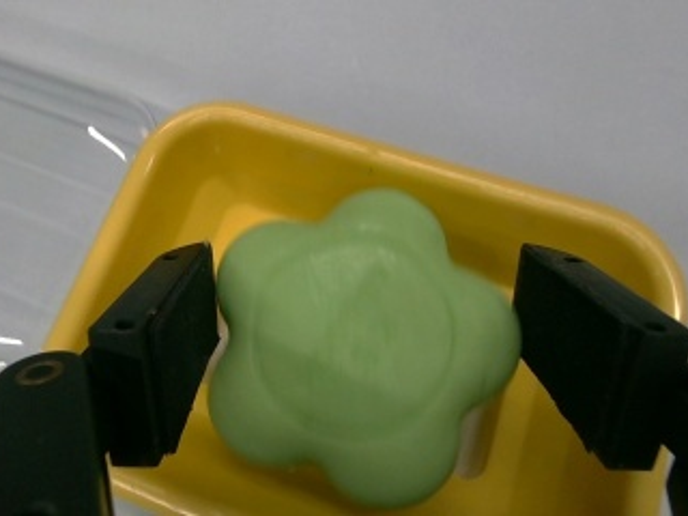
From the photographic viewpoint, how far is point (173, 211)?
4.81 inches

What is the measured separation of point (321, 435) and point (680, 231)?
0.417 ft

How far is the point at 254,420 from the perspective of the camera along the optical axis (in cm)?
8.7

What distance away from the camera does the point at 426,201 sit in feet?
0.378

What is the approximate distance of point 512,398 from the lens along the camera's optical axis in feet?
0.405

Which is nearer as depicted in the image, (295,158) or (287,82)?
(295,158)

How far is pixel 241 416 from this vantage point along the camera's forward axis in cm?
8.8

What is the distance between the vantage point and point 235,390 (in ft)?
0.290

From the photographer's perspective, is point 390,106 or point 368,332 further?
point 390,106

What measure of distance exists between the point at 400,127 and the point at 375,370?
9.4 cm

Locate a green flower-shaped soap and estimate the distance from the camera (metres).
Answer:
[364, 355], 0.088 metres

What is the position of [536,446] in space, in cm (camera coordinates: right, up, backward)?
(4.8, -4.7, -11.8)

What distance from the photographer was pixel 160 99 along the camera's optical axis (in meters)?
0.159

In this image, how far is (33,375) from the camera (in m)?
0.062

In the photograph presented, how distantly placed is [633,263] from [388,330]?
0.196 feet

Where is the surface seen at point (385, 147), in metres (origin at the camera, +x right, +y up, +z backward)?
(0.010, 0.027, -0.113)

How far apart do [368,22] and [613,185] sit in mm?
99

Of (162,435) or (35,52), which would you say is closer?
(162,435)

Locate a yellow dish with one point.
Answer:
(407, 151)
